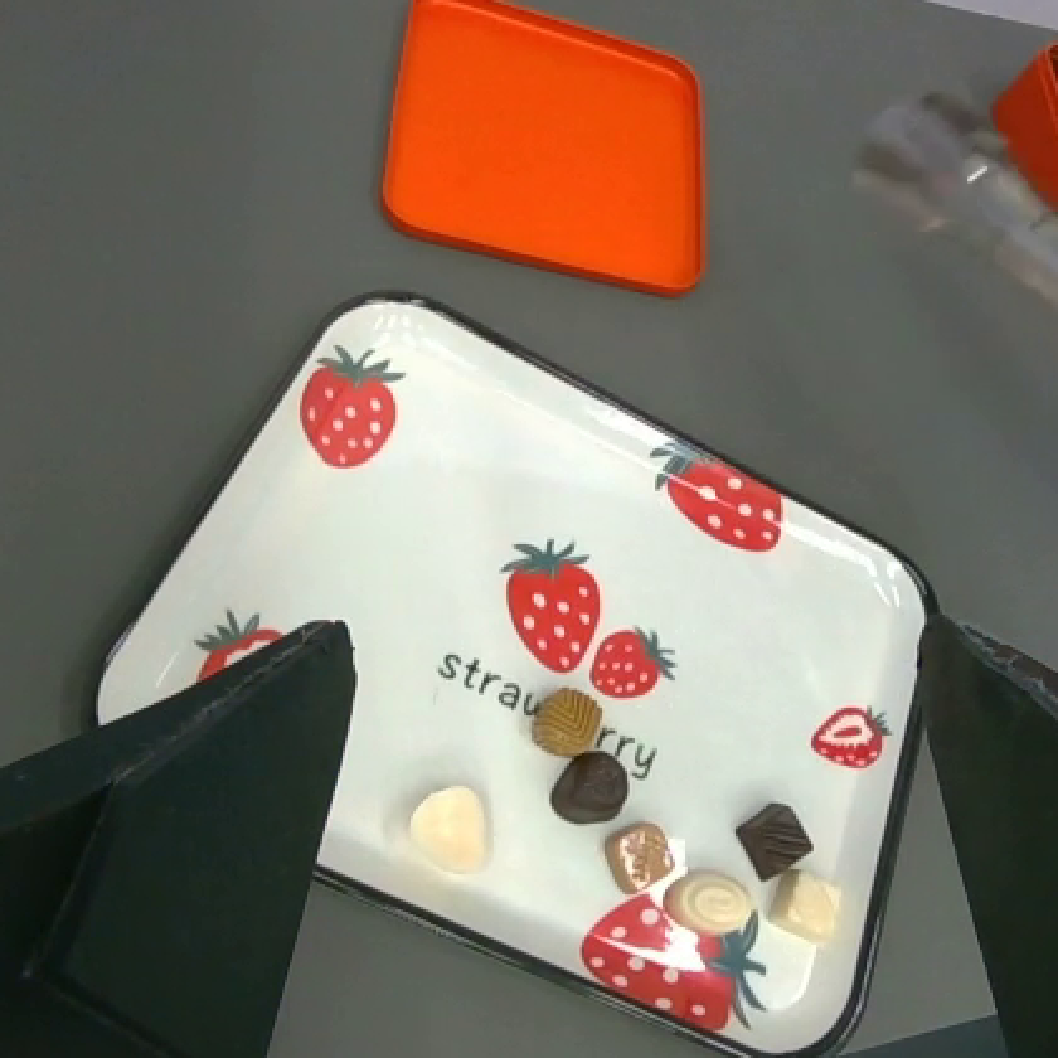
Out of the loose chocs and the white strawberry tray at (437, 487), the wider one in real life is the white strawberry tray.
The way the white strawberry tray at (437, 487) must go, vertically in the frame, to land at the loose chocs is down.
